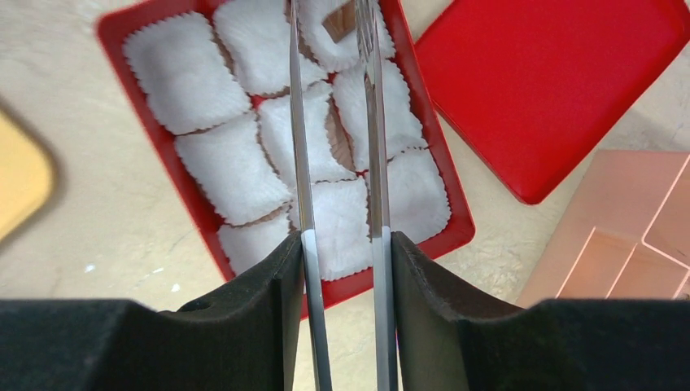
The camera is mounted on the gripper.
* **camera-to-surface at <224, 63> distance:** 0.276 m
* **camera-to-surface at <334, 150> distance:** 0.303 m
* **camera-to-surface at <355, 275> distance:** 0.318 m
* **camera-to-surface at <487, 188> distance:** 0.353 m
* **camera-to-surface at <443, 161> distance:** 0.294 m
